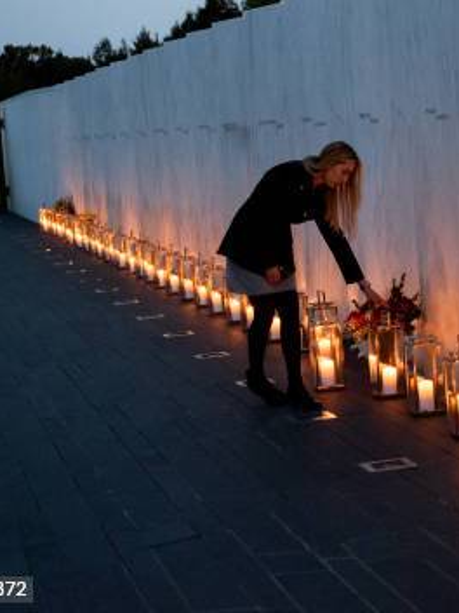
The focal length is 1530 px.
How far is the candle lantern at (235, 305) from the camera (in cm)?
1221.1
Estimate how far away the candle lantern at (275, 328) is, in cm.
1116.8
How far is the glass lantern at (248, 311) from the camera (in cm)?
1190.6
